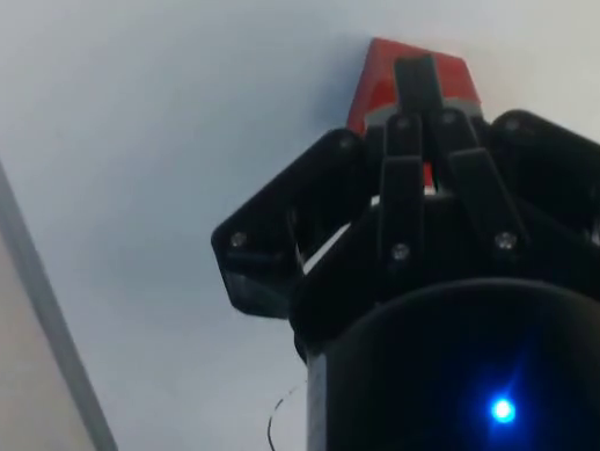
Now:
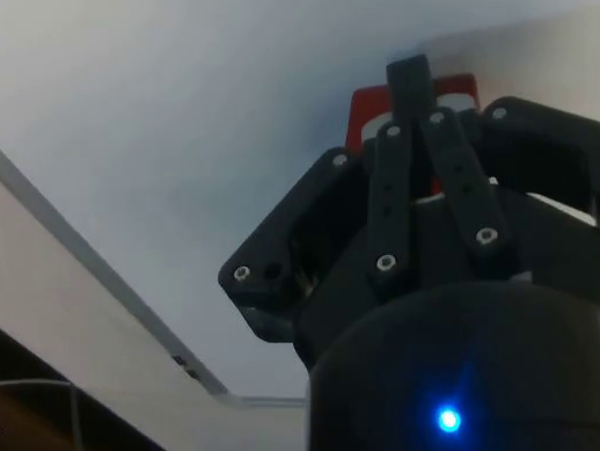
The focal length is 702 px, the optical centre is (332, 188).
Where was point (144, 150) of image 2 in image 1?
[173, 283]
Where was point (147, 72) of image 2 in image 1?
[201, 223]
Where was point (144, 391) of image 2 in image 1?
out of view
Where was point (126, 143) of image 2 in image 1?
[161, 276]
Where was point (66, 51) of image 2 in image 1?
[146, 204]
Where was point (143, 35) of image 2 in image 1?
[209, 197]
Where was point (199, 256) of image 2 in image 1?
[182, 380]
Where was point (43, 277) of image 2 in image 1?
[18, 405]
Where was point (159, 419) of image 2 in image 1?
out of view
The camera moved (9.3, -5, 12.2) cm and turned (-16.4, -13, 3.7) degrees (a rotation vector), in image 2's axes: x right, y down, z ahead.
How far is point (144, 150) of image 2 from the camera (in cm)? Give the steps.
Match in image 1: (173, 283)
Lens distortion: small
Corrected for the turn = (173, 283) rotated by (16.4, 13, -3.7) degrees = (336, 85)
Disparity in x = 336 - 144 = 192 px
Pixels from centre = 336 - 332 = 4 px
Depth = (focal length * move right - pixels from centre * move ahead) / disparity = (702 * 9.3 - 4 * 12.2) / 192 = (6528.6 - 48.8) / 192 = 6479.8 / 192 = 33.7 cm
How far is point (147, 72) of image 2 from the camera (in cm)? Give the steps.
Match in image 1: (201, 223)
Lens distortion: small
Corrected for the turn = (201, 223) rotated by (16.4, 13, -3.7) degrees = (357, 23)
Disparity in x = 357 - 147 = 210 px
Pixels from centre = 357 - 332 = 25 px
Depth = (focal length * move right - pixels from centre * move ahead) / disparity = (702 * 9.3 - 25 * 12.2) / 210 = (6528.6 - 305) / 210 = 6223.6 / 210 = 29.6 cm
